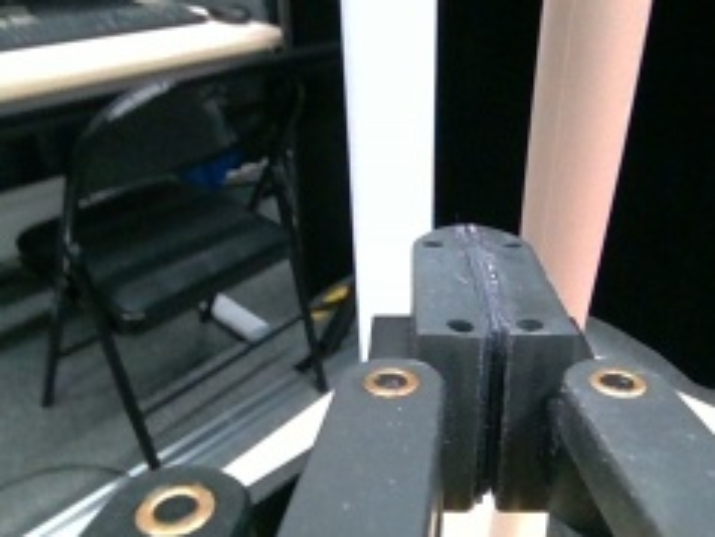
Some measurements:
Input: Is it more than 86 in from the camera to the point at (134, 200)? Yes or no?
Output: No
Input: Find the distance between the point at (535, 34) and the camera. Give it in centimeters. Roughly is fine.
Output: 133 cm
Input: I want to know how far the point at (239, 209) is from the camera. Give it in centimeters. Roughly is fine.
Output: 138 cm
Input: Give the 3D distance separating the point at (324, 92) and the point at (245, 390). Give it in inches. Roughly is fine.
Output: 27 in
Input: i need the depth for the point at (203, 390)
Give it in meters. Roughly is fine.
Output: 1.53 m
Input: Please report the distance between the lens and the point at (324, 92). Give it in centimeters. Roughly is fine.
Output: 136 cm
